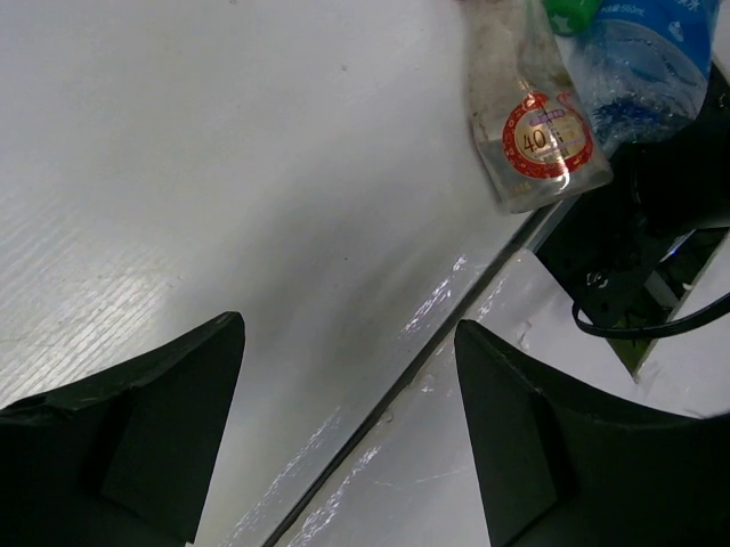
1. Pushing the green bottle at x=572, y=16 over toward the blue label at x=682, y=22: right or left, camera view?
(A) left
(B) right
(B)
2. To push the green bottle at x=572, y=16 toward the blue label at x=682, y=22, should I put my hand on the right or left side of the green bottle at x=572, y=16, as seen from the camera?
(A) right
(B) left
(B)
